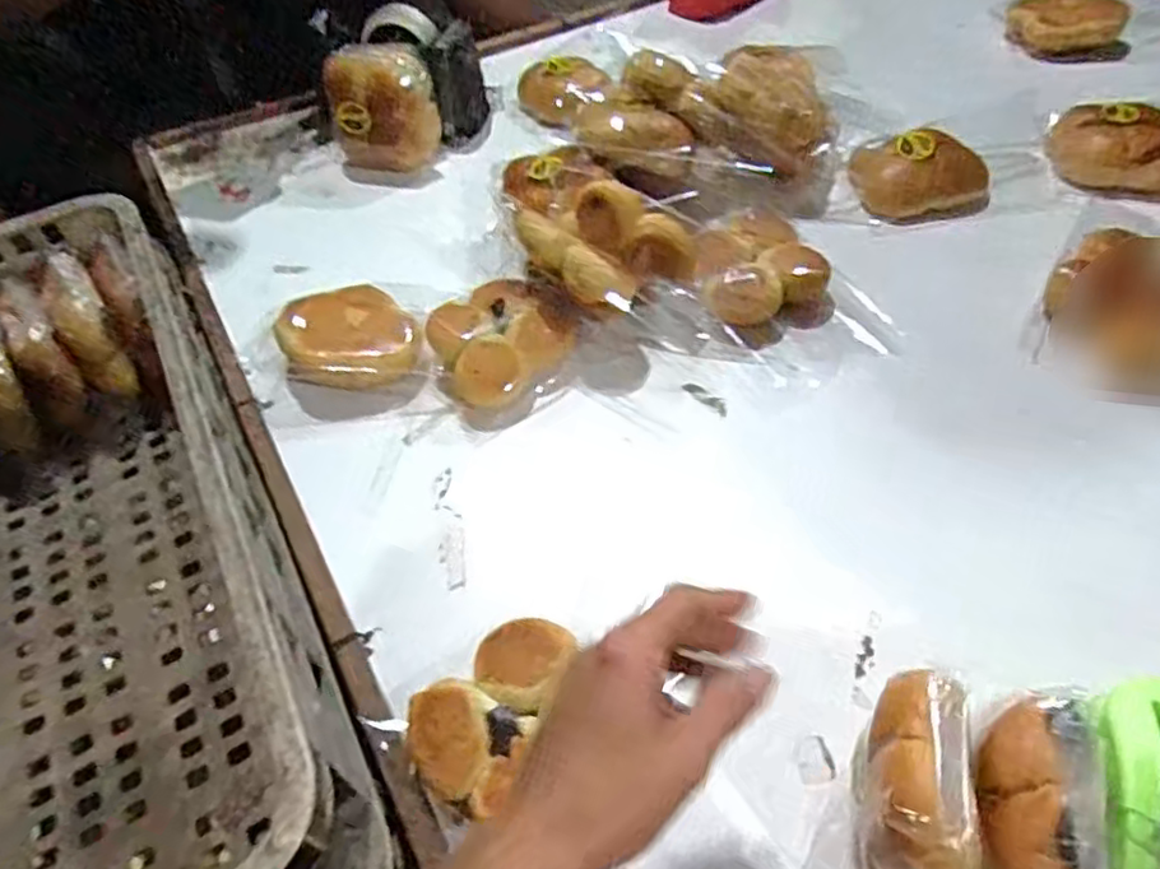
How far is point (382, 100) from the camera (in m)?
0.810
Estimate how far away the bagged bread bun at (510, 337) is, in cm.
66.5
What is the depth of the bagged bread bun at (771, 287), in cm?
68.7
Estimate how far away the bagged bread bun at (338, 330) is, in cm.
67.6
